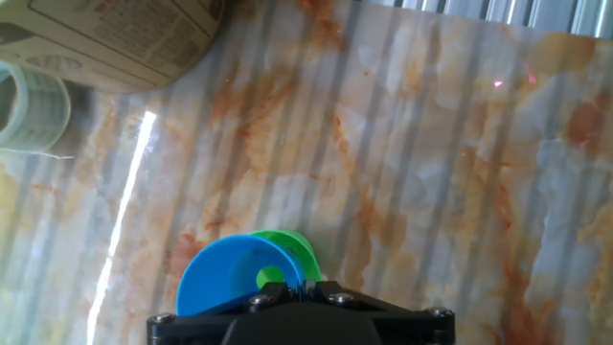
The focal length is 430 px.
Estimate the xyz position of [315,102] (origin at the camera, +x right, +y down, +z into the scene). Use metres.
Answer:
(0.006, -0.063, 0.411)

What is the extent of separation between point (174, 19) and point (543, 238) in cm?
36.5

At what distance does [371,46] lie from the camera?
409 mm

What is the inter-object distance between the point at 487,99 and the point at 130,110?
33.9cm

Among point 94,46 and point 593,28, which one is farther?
point 593,28

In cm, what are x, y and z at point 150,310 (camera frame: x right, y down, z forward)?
(-15.2, 13.6, 41.8)

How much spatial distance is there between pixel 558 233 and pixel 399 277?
0.15 m

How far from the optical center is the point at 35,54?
0.28m

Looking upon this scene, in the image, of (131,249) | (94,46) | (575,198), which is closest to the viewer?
(94,46)

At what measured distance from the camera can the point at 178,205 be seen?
41.8 centimetres

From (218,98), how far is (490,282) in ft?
1.00

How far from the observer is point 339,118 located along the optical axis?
1.342 feet

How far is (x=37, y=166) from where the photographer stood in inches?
16.97

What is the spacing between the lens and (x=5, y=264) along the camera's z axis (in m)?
0.43

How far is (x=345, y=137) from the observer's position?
0.41m

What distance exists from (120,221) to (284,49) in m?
0.23

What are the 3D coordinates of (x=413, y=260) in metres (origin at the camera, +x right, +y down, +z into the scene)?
(0.096, 0.084, 0.399)

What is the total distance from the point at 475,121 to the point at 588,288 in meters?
0.18

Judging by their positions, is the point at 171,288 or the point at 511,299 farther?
the point at 171,288

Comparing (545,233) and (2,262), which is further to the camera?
(2,262)

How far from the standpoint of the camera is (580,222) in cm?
38.8

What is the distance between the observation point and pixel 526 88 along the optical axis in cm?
39.6

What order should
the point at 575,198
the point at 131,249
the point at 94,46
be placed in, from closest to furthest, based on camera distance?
the point at 94,46, the point at 575,198, the point at 131,249
